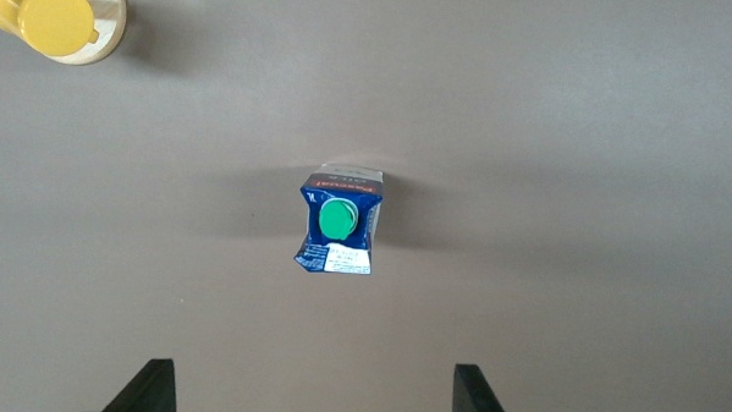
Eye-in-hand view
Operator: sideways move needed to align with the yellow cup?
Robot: 26.9 cm to the left
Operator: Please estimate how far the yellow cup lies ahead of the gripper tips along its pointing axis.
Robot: 26.8 cm
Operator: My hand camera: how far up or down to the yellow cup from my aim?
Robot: 22.4 cm up
